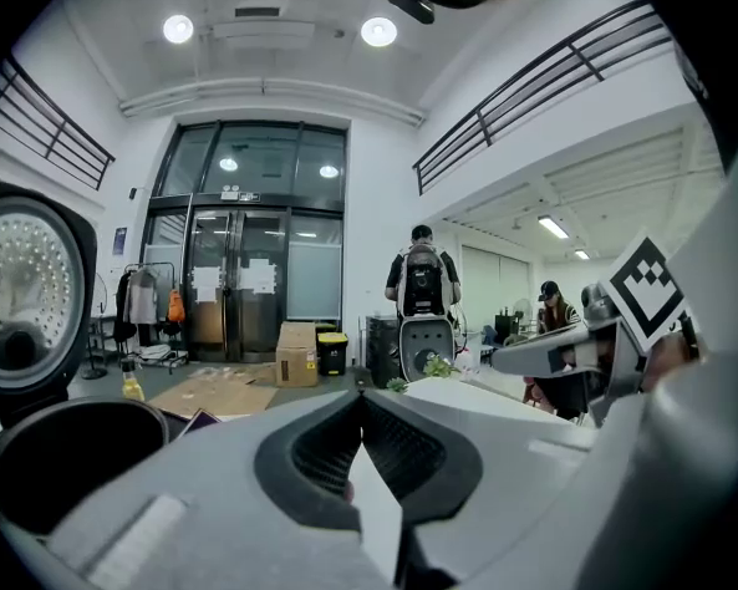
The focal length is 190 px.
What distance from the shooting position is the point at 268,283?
8.770 ft

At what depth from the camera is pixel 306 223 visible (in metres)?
2.916

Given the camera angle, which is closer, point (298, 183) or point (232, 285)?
point (232, 285)

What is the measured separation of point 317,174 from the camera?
2974 mm

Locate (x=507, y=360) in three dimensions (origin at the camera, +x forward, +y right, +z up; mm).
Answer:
(160, 139, -64)

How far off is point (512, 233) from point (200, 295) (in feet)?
20.045

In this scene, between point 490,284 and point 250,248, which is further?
point 490,284

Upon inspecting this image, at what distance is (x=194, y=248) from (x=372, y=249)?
9.461ft

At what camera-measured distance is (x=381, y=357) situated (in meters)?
2.141

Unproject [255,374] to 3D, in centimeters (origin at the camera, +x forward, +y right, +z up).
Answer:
(217.8, -152.9, -107.6)

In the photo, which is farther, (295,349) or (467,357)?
(467,357)

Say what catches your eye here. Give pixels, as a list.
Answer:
- cooker bowl [61,457]

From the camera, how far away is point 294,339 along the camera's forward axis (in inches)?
90.18

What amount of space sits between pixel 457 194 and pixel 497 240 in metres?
2.728

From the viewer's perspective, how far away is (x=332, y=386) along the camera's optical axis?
2.108 metres

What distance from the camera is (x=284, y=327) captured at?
93.93 inches

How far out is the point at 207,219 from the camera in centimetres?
228.6

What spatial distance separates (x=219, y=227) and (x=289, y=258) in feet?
4.128
